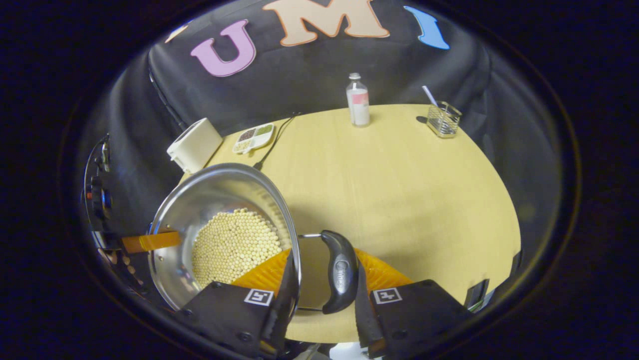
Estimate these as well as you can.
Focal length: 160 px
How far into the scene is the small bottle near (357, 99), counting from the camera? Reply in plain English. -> The small bottle near (357, 99) appears at a camera distance of 39.2cm.
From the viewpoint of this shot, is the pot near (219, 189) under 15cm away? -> nope
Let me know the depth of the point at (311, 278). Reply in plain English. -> The point at (311, 278) has a depth from the camera of 23.8cm.
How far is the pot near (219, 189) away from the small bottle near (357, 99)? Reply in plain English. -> Between the pot near (219, 189) and the small bottle near (357, 99), the distance is 42.3cm.
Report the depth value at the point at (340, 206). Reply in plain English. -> From the viewpoint of this photo, the point at (340, 206) is 32.5cm away.
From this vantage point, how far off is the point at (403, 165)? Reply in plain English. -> From the look of it, the point at (403, 165) is 34.5cm from the camera.
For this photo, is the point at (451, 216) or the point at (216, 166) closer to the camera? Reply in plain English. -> Of the point at (451, 216) and the point at (216, 166), the shallower in depth is the point at (216, 166).
